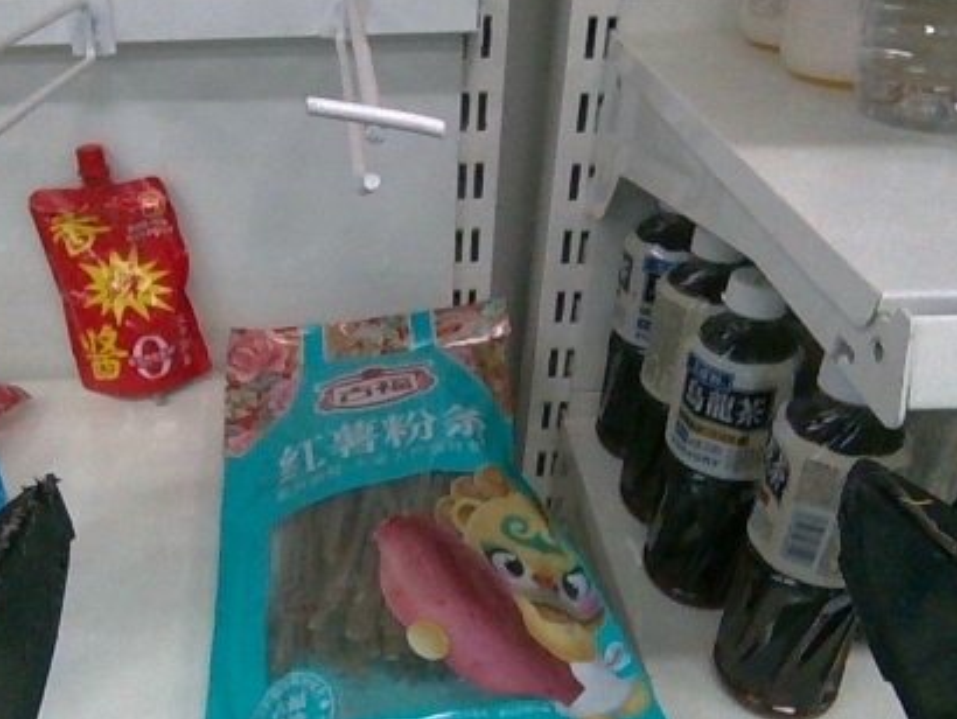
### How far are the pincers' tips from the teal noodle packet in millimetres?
358

